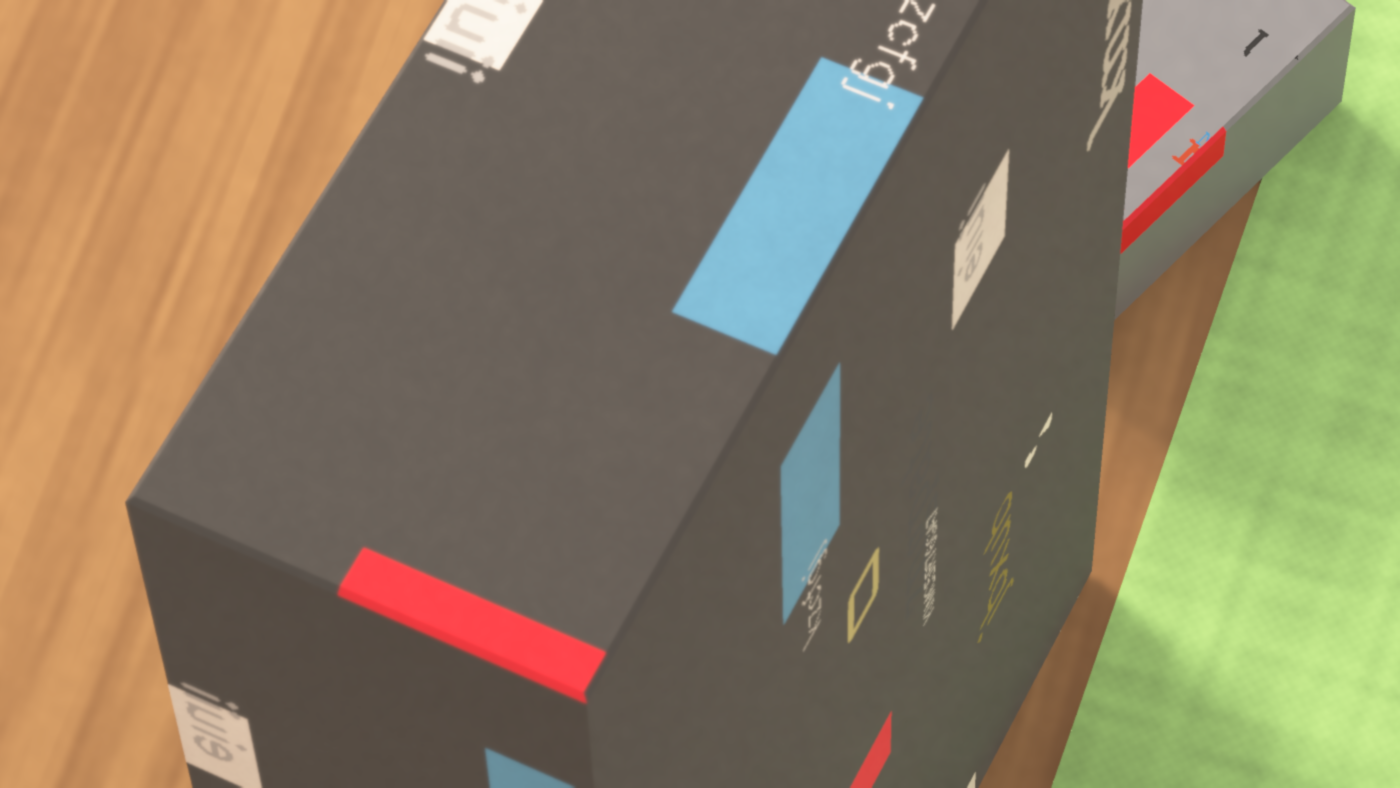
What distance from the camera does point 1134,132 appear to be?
2.825 ft

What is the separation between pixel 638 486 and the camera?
592 millimetres

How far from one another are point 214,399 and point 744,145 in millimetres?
71

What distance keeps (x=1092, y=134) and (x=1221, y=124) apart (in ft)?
0.492

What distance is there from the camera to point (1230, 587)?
0.850 meters

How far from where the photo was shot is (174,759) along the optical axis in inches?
33.00

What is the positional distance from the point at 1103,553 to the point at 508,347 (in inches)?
10.60

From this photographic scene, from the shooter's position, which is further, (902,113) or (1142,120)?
(1142,120)

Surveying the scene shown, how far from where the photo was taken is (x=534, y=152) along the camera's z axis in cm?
61.6

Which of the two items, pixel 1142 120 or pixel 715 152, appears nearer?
pixel 715 152

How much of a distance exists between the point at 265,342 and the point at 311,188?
0.293 metres

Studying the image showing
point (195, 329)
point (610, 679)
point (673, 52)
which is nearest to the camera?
point (610, 679)

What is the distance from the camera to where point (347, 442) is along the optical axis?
59.6cm

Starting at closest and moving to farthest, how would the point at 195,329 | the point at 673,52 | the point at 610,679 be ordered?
the point at 610,679 < the point at 673,52 < the point at 195,329

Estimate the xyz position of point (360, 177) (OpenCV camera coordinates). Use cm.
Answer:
(-4.1, -2.6, 61.5)

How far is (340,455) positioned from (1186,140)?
0.971 ft

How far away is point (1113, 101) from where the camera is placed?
720 mm

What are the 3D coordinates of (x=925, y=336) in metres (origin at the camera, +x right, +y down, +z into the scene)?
(0.029, -0.007, 0.667)

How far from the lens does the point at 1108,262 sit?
0.762m

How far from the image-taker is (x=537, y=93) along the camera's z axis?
0.621 metres

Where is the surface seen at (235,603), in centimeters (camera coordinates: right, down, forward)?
(-5.4, 2.4, 60.2)

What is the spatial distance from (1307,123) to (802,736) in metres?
0.238
